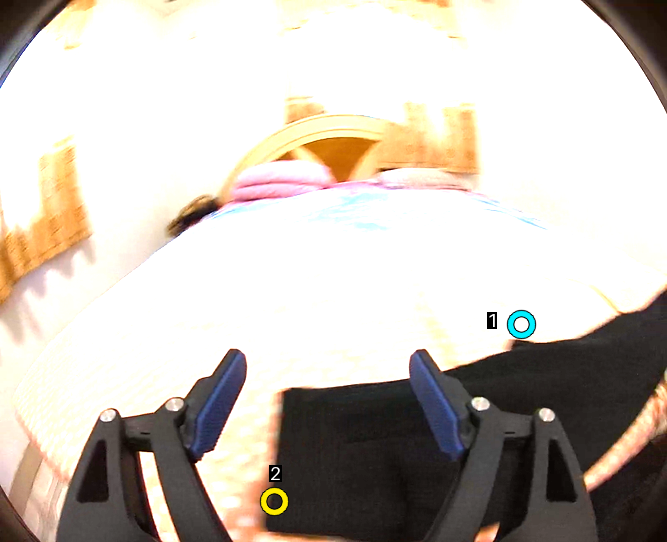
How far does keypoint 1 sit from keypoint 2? about 33.1 cm
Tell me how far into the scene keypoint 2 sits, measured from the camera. about 12.5 cm
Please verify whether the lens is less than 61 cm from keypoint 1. yes
